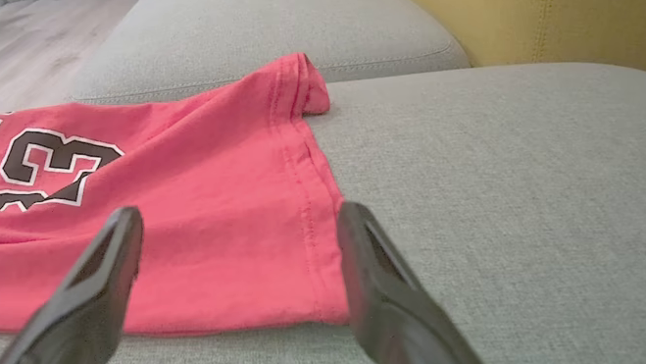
Prompt: Which is the far one, point <273, 271> or point <112, 21>? Use a full sentence.
Response: When point <273, 271> and point <112, 21> are compared by camera distance, the farther is point <112, 21>.

Prompt: What's the distance to point <167, 29> from the camera position? Answer in cm. Tell me briefly.
Response: The camera is separated from point <167, 29> by 70.1 centimeters.

Prompt: what is distance of point <560, 307> to the camera
Answer in cm. Tell me briefly.
Response: The distance between the lens and point <560, 307> is 21.9 centimeters.

Prompt: What distance is point <631, 313> from the camera at? Answer in cm. Tell me briefly.
Response: The photo places point <631, 313> at a depth of 21.7 centimeters.

Prompt: Measured from the camera, is point <36, 82> farther than point <617, 246>?
Response: Yes

Prompt: What distance separates point <273, 271> from point <167, 29>? Answer in cm. Use a full sentence.
Response: Measured in 3D, the distance from point <273, 271> to point <167, 29> is 58.6 centimeters.

Prompt: Say how far point <36, 82> is from point <631, 313>. Answer in cm. Tell me briefly.
Response: The 3D distance between point <36, 82> and point <631, 313> comes to 195.7 centimeters.

Prompt: Please determine how far apart point <112, 21> and point <617, 246> are. Answer in cm. Tell me briefly.
Response: Point <112, 21> and point <617, 246> are 270.2 centimeters apart.

